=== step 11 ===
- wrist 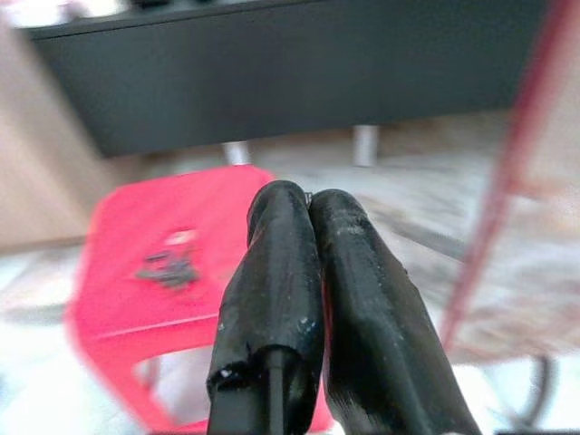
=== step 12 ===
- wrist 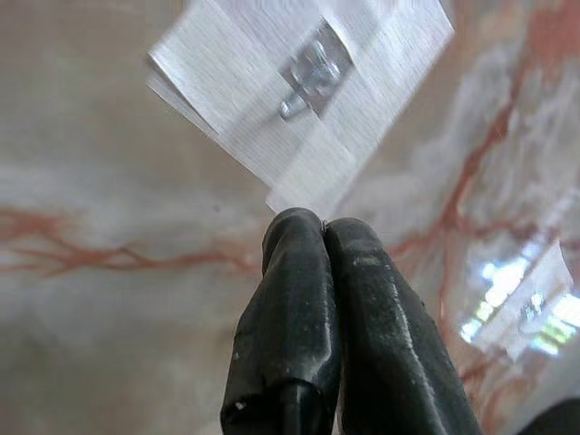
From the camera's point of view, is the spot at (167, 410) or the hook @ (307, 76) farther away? The spot at (167, 410), by depth.
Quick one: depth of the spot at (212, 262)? 14.5 cm from the camera.
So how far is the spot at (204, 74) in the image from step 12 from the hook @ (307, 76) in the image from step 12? Approximately 3.7 cm.
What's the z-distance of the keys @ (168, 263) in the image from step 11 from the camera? I'd say 45.9 cm.
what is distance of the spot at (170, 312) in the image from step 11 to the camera Roughly 40.2 cm from the viewpoint.
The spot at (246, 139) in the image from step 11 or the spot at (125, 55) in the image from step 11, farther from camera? I think the spot at (246, 139) in the image from step 11.
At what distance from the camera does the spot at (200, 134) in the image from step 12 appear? Estimated at 12.2 cm.
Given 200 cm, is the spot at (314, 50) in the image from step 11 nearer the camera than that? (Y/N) Y
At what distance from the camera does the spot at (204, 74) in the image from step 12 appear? Its depth is about 11.4 cm.
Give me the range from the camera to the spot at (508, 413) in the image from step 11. Maybe 68.8 cm.
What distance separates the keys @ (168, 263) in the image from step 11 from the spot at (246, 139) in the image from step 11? Close to 55.4 cm.
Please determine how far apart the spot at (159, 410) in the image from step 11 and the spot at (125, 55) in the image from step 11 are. I'd say 72.8 cm.
